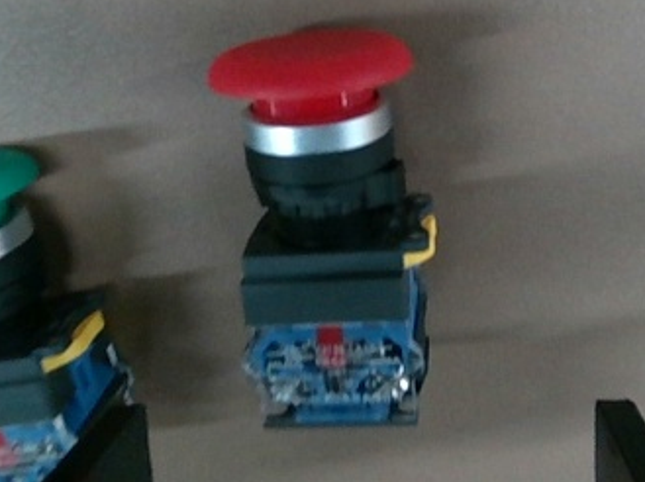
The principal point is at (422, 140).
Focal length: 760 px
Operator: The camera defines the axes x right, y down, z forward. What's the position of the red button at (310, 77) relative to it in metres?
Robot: -0.020, -0.011, 0.136
